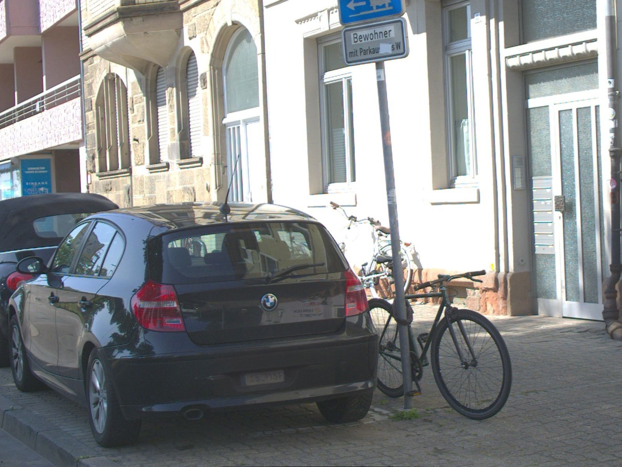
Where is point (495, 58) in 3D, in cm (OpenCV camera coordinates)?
(185, -173, 1334)

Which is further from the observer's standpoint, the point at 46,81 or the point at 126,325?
the point at 46,81

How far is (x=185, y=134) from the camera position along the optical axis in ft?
74.7

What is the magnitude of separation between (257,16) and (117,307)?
12.1 metres

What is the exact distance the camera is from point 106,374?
7.91 metres

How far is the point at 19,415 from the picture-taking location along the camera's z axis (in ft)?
31.0

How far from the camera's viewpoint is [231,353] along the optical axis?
739 cm

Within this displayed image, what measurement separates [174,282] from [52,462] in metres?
1.58

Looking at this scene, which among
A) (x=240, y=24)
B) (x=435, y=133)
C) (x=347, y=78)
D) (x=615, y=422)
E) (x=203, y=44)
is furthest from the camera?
(x=203, y=44)

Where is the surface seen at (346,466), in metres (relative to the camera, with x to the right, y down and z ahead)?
(0.19, 1.26, 7.30)

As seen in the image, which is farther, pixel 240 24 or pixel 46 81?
pixel 46 81

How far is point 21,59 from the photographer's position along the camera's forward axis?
40361mm

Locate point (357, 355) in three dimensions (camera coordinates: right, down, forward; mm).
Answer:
(267, 702, 7709)

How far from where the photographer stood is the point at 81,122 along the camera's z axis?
30.3 metres

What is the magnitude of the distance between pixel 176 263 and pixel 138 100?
18.7 m

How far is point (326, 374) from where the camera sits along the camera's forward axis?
750 cm

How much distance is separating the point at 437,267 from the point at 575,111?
2.81 metres

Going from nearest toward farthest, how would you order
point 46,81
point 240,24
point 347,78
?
point 347,78
point 240,24
point 46,81

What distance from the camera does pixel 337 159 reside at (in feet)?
57.3

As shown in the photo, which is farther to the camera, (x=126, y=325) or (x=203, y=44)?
(x=203, y=44)

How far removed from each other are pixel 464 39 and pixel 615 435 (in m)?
7.66

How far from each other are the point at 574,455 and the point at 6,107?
4028 cm

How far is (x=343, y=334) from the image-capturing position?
25.2ft
